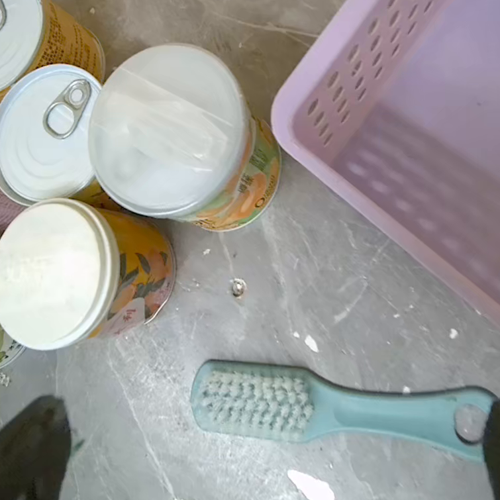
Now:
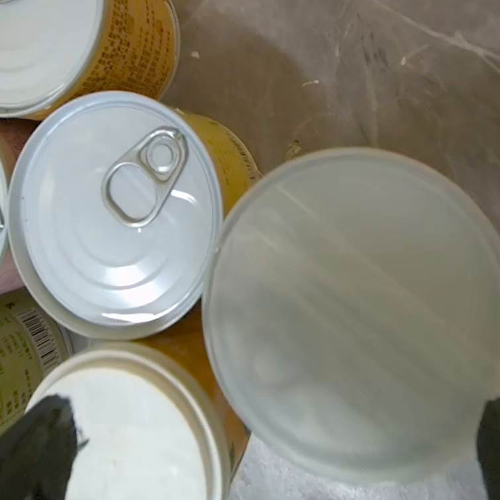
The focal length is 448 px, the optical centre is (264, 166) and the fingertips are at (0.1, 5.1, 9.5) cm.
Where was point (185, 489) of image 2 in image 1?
[88, 263]
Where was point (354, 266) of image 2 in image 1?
[164, 98]
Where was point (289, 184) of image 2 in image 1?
[130, 67]
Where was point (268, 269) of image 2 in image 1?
[120, 111]
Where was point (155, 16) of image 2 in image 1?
[83, 41]
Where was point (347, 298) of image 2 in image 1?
[158, 114]
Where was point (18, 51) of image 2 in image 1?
out of view
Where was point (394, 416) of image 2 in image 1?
[184, 163]
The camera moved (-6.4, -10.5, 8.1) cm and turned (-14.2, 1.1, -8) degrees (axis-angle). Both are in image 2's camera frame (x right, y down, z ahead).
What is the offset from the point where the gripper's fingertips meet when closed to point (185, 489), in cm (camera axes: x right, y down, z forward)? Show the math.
Match in image 1: (88, 263)
Lens distortion: small
With the camera's turn undone = (88, 263) rotated by (14.2, -1.1, 8) degrees = (77, 125)
Shift in y = 125 - 489 = -364 px
Pixels from centre = 125 - 166 = -41 px
Depth = (focal length · move down - pixels from centre · move ahead) / shift = (448 · (-10.5) - (-41) · 8.1) / (-364) = (-4704 - (-332.1)) / (-364) = -4371.9 / (-364) = 12.0 cm
Right of the camera ≈ -2.1 cm
Down from the camera ≈ 8.1 cm
From the fingertips = (right, down, depth) - fingertips = (-2.1, 8.1, 12.0) - (0.1, 5.1, 9.5) = (-2.2, 3.0, 2.5) cm
Between the fingers? no
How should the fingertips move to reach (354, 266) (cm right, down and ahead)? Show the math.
Match in image 1: (164, 98)
Lens distortion: small
With the camera's turn undone = (164, 98) rotated by (14.2, -1.1, 8) degrees = (166, -38)
Shift in y = -38 - 266 = -304 px
Pixels from centre = -38 - 166 = -204 px
Depth = (focal length · move down - pixels from centre · move ahead) / shift = (448 · (-10.5) - (-204) · 8.1) / (-304) = (-4704 - (-1652.4)) / (-304) = -3051.6 / (-304) = 10.0 cm
Right of the camera = (x - centre x) · depth / focal length = (354 - 264) · 10.0 / 448 = 2.0 cm
Down from the camera = (y - centre y) · depth / focal length = (266 - 166) · 10.0 / 448 = 2.2 cm
From the fingertips = (right, down, depth) - fingertips = (2.0, 2.2, 10.0) - (0.1, 5.1, 9.5) = (1.9, -2.9, 0.5) cm
Between the fingers? no
